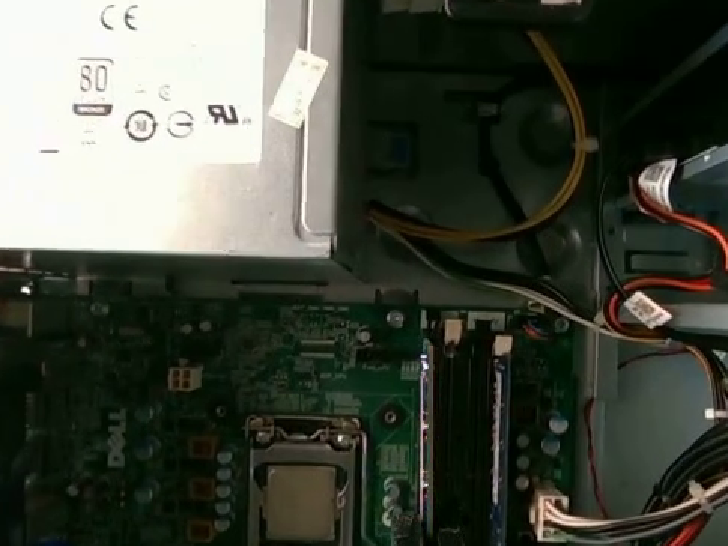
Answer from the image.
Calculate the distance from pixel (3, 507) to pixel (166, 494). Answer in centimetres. about 6.7 cm
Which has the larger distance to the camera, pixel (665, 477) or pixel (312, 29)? pixel (665, 477)
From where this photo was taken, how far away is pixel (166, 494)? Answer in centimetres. about 26.2 cm
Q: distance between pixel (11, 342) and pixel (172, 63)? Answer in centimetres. about 16.5 cm
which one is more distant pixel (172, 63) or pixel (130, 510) pixel (130, 510)
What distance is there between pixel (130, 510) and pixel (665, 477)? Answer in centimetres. about 22.4 cm
